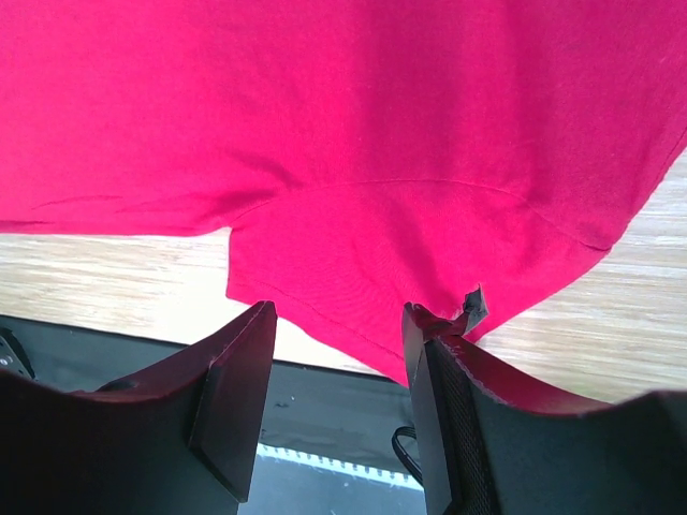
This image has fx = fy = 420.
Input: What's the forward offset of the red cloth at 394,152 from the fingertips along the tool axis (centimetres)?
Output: 8.9
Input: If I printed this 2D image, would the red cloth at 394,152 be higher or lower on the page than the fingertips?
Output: higher
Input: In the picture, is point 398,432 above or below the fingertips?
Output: below
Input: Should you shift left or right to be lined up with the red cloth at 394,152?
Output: right
